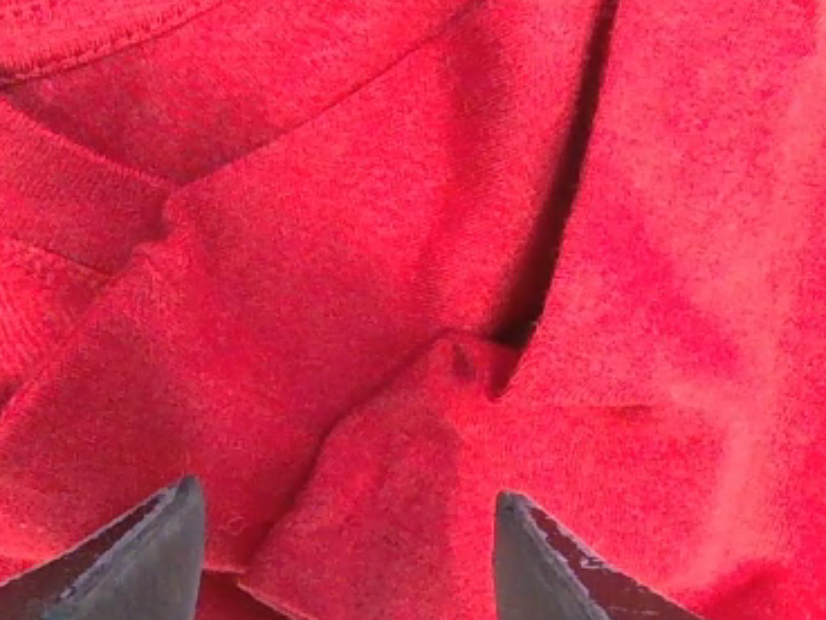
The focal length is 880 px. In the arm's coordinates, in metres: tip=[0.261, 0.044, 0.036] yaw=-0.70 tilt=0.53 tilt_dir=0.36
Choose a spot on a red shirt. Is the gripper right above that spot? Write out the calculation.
Red shirt: at (405, 308)
Spot straight below the gripper: (324, 460)
Error right in the image ≈ 0.016 m
Error up in the image ≈ 0.028 m
Image right, in the arm's axes = (cos(yaw), sin(yaw)) = (cos(-0.70), sin(-0.70)) = (0.765, -0.644)
Image up, in the arm's axes = (-sin(yaw), cos(yaw)) = (0.644, 0.765)
Move = error right × image right + error up × image up = 0.016 × (0.765, -0.644) + 0.028 × (0.644, 0.765) = (0.030, 0.011) m
Target = tip + move = (0.261, 0.044) + (0.030, 0.011) = (0.291, 0.055) m
Length of the move = √(0.030² + 0.011²) = 0.032 m
Lined up (within 0.02 m)? 0.032 ≥ 0.02, so no
